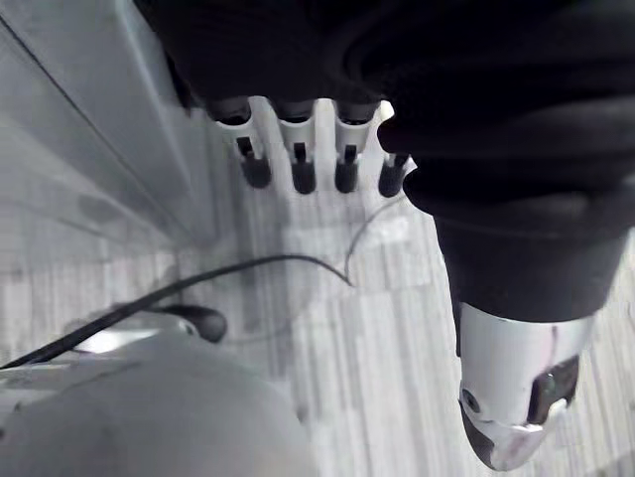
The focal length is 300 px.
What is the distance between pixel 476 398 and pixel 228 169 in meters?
0.60

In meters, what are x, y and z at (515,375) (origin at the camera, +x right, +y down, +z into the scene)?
(0.039, 0.027, 0.063)

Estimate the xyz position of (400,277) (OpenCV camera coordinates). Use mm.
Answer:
(165, 69, 681)

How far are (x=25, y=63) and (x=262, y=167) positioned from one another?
0.12 metres

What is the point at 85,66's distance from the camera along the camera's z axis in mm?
165

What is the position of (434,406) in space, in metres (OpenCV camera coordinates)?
(0.240, 0.361, 0.679)

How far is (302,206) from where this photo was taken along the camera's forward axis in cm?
62.8

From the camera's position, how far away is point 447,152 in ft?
0.17

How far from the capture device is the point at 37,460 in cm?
12.4

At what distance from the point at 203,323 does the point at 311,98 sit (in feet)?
1.83

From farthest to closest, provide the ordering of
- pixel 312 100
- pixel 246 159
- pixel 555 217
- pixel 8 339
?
pixel 8 339 > pixel 246 159 > pixel 312 100 > pixel 555 217

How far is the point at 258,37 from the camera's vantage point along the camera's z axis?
0.177ft

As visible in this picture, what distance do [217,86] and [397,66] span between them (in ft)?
0.15

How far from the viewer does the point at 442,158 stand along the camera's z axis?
54mm

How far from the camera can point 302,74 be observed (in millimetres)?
67

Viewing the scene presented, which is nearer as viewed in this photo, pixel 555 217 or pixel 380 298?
pixel 555 217

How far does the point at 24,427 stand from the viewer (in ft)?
0.44

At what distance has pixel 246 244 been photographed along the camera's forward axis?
1.945ft

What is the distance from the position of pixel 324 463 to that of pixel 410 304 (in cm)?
36.8

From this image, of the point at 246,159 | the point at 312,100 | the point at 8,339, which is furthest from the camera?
the point at 8,339

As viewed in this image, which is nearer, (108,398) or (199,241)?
(108,398)

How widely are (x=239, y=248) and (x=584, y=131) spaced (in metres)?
0.59

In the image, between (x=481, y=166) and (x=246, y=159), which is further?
(x=246, y=159)
